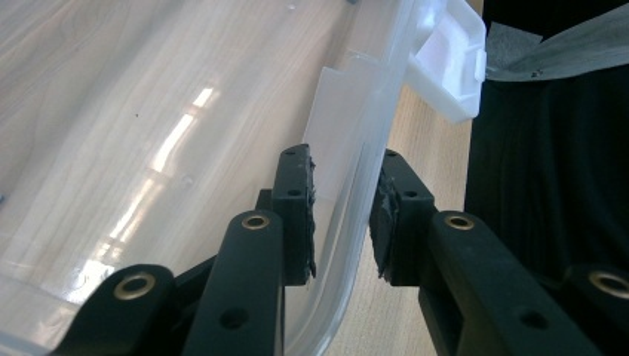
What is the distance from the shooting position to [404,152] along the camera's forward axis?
211 mm

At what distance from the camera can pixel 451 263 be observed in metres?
0.064

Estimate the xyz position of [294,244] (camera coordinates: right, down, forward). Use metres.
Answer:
(-0.005, 0.018, 0.085)

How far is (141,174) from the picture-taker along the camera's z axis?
17.2cm

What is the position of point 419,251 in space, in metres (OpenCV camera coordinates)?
(0.027, 0.019, 0.083)

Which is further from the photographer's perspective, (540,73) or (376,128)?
(540,73)

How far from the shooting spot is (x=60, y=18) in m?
0.208

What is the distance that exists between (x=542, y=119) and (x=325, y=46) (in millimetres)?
174

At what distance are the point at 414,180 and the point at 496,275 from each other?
0.118 ft

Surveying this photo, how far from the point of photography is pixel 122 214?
0.529ft

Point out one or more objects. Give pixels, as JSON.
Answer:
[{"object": "base wall", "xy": [349, 200]}]

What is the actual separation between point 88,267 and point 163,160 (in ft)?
0.207

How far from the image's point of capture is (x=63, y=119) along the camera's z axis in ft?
0.583

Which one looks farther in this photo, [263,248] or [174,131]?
[174,131]

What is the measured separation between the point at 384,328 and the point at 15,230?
0.600 feet

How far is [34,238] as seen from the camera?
149 millimetres

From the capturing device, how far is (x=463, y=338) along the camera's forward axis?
0.194 feet

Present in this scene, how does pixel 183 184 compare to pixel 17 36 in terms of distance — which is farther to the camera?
pixel 17 36
